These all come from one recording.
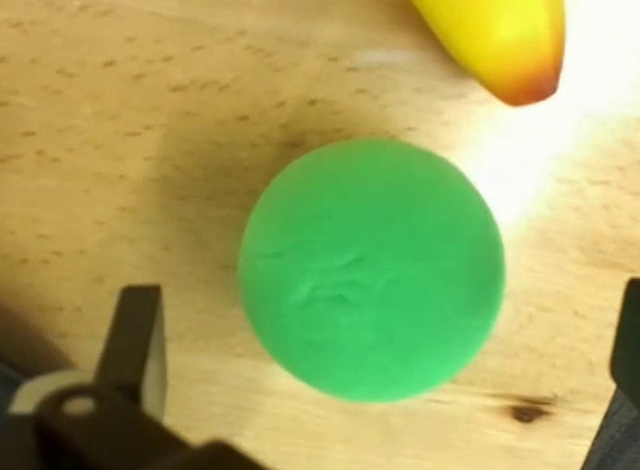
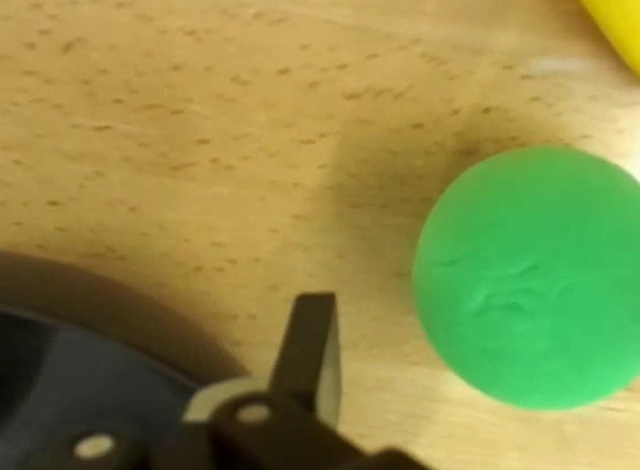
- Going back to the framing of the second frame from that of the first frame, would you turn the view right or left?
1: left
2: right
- 1
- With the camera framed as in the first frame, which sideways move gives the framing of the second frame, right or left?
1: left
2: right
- 1
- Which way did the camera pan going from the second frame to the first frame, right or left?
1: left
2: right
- 2
